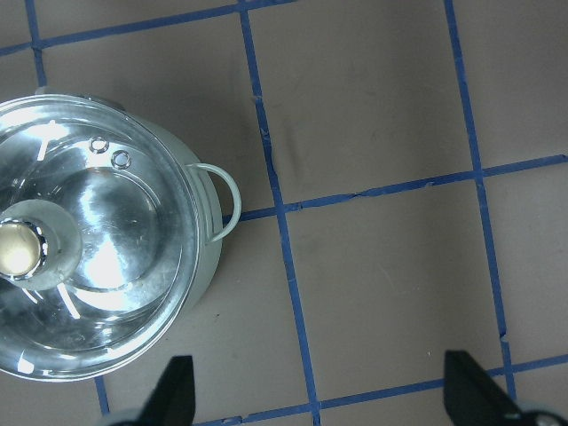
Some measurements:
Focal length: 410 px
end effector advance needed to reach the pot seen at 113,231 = 26 centimeters
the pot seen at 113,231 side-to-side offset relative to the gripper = 19 centimeters left
